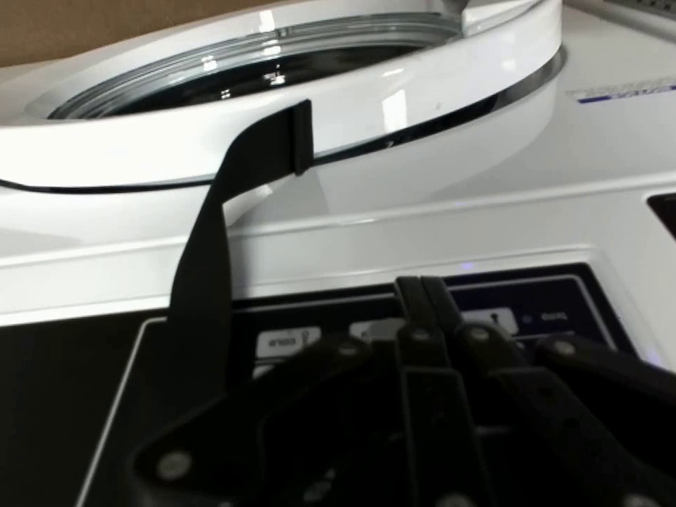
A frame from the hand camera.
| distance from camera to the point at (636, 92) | 34.1 cm |
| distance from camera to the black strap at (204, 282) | 20.8 cm |
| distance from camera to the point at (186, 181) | 31.2 cm |
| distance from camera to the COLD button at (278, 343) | 18.9 cm |
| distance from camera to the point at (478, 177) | 27.1 cm |
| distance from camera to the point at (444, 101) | 32.2 cm |
